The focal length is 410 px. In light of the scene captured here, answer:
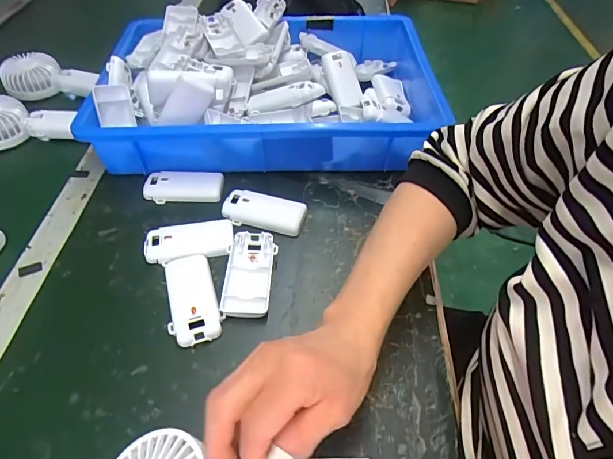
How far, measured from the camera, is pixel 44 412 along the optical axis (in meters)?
0.33

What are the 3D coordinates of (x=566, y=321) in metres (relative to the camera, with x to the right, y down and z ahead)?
(0.146, 0.052, 0.237)

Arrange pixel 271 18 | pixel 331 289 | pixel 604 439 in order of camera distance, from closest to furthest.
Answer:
pixel 604 439 → pixel 331 289 → pixel 271 18

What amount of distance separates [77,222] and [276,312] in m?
0.26

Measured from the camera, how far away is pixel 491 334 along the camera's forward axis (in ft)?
0.92

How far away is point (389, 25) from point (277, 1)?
7.14 inches

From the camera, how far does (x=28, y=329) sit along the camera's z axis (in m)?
0.38

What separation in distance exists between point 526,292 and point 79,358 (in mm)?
363

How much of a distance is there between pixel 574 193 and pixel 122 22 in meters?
1.29

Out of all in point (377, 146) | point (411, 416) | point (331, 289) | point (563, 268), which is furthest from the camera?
point (377, 146)

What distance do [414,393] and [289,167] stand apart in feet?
0.94

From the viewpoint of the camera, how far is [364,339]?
0.28m

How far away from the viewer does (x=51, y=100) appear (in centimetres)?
66.8

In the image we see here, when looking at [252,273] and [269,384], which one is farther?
[252,273]

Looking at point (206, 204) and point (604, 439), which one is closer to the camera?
point (604, 439)

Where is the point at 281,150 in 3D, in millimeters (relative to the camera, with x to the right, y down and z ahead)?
(-29, -92, 471)

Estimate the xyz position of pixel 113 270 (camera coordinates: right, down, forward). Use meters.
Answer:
(-0.205, 0.044, 0.425)

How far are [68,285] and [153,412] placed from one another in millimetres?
171

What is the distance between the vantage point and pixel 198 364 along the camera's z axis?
0.36 m

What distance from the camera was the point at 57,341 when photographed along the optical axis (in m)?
0.37

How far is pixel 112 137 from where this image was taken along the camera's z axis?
1.482 ft

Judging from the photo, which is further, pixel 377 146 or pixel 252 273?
pixel 377 146

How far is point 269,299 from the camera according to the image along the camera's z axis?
15.47 inches
